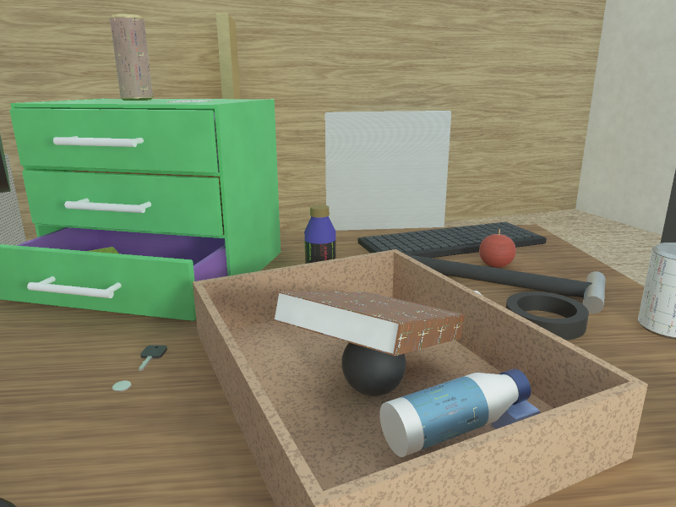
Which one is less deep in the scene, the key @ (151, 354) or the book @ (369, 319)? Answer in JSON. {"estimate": "book"}
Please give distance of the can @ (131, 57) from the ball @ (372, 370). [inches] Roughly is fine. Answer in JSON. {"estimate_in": 26}
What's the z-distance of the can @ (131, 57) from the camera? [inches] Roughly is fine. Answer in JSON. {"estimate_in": 33}
